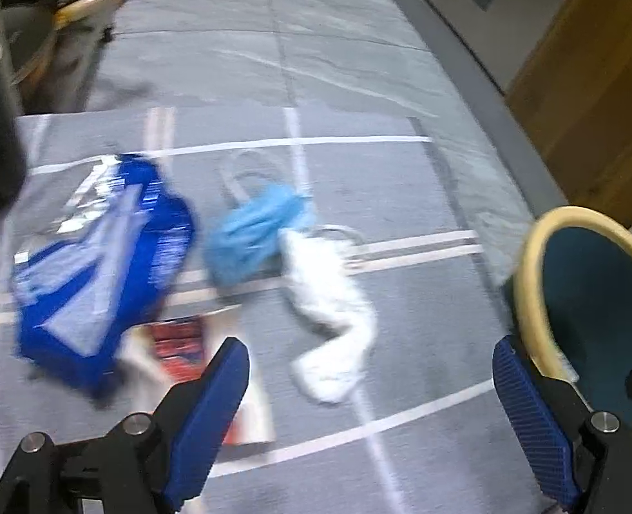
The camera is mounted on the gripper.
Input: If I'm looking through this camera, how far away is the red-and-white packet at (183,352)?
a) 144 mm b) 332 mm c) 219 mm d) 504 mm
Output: c
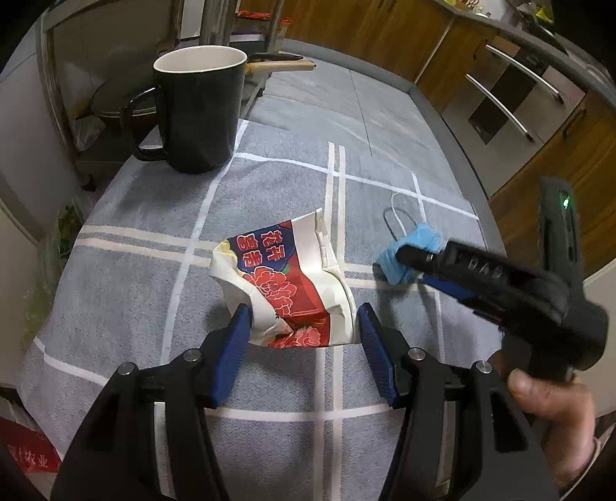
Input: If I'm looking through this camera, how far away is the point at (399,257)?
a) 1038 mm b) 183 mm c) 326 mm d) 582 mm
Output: b
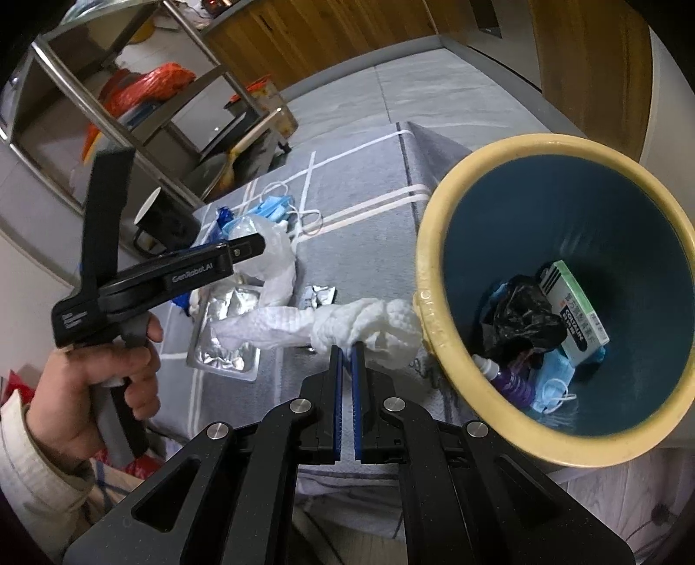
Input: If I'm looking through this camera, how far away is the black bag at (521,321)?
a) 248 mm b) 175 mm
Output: a
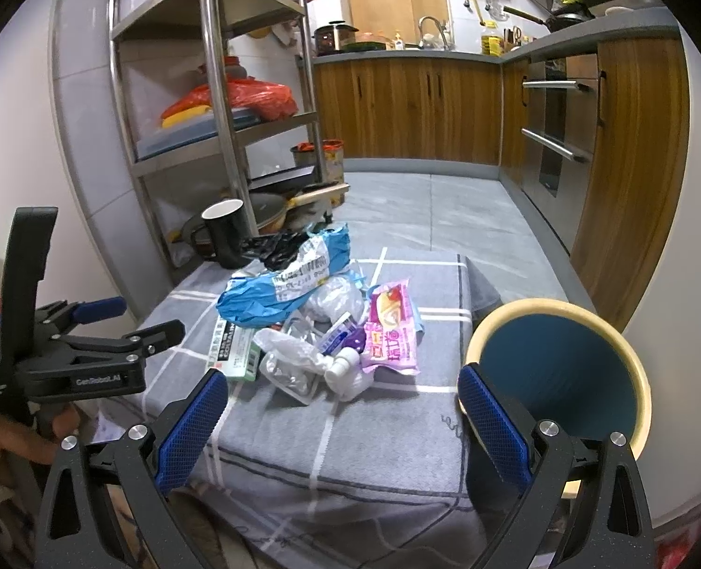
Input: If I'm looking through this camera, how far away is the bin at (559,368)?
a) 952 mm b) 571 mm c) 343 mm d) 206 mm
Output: c
